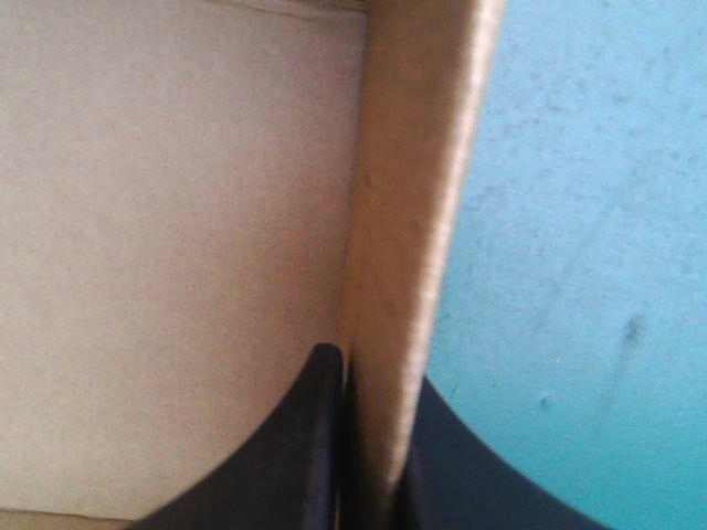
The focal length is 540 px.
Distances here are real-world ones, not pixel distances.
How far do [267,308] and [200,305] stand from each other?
0.02 metres

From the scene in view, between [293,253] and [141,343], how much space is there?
5.7 centimetres

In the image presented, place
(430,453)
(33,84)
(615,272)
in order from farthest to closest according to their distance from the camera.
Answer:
(615,272), (33,84), (430,453)

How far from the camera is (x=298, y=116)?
0.547ft

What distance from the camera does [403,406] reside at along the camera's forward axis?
83 mm

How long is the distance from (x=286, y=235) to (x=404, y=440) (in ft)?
0.33

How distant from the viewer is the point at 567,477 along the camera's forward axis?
19.5 centimetres

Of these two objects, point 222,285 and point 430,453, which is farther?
point 222,285

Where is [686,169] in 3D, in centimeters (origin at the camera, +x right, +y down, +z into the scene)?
(10.8, -2.3, 17.8)

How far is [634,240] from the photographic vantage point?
0.18 metres

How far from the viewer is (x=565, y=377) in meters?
0.19

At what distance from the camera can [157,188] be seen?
0.17 metres

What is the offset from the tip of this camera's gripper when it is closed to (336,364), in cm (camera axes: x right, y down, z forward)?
(-0.4, -0.8, -1.6)

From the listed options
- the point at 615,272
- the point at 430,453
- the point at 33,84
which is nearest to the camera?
the point at 430,453

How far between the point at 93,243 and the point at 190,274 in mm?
31

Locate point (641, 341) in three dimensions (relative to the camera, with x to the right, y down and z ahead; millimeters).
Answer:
(98, 35, 188)

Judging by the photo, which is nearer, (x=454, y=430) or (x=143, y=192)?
(x=454, y=430)

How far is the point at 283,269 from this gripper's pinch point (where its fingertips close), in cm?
6.1

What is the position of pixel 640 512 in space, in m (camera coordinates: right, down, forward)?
(0.104, 0.099, 0.199)

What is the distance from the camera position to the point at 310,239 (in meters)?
0.17

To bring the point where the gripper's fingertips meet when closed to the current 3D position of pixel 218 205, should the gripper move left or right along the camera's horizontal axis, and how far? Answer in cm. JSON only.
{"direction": "left", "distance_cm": 4.3}

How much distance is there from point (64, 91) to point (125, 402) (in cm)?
9.9

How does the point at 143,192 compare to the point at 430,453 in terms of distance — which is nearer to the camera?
the point at 430,453

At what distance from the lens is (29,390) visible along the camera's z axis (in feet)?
0.58

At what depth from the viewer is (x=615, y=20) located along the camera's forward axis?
0.552 ft

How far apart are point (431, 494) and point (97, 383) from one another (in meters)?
0.14

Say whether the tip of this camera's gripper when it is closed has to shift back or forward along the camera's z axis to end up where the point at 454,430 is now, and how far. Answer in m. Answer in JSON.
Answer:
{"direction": "back", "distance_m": 0.038}
